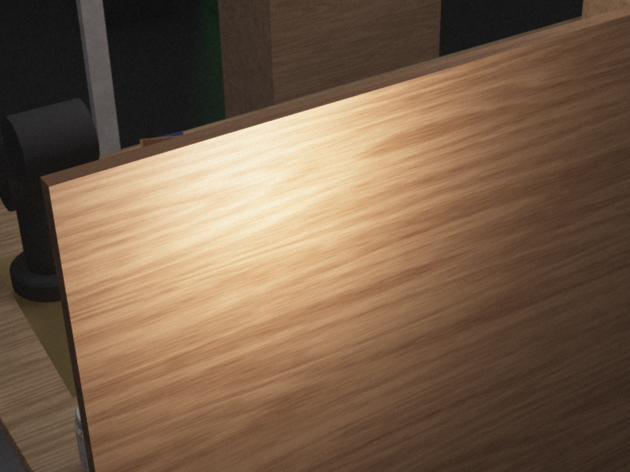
Query: Next: pixel [49, 268] or pixel [147, 141], which is closer to the camera?
Result: pixel [49, 268]
Query: Does the gap between the lens and pixel [55, 170] exceed 80 cm?
Result: yep
Query: Can you tell how far pixel [235, 256] is from the camera in cm?
Result: 111 cm
Query: what depth is pixel [243, 8] at
In cm, please.
Result: 310 cm
Query: I want to know how far pixel [557, 276] is from the camera. In cm, please.
Result: 140 cm
